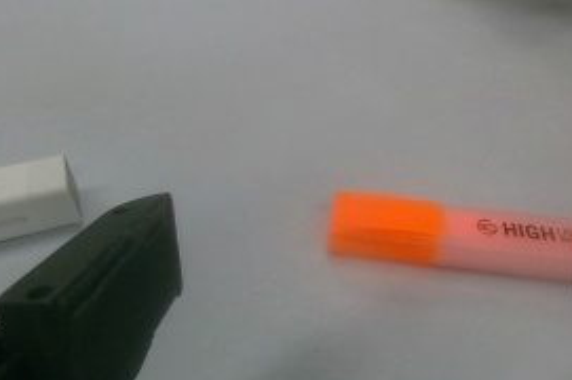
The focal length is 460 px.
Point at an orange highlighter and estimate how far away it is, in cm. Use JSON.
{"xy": [389, 229], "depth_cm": 16.4}
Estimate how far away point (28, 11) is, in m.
0.271
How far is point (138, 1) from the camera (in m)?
0.291
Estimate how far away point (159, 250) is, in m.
0.084
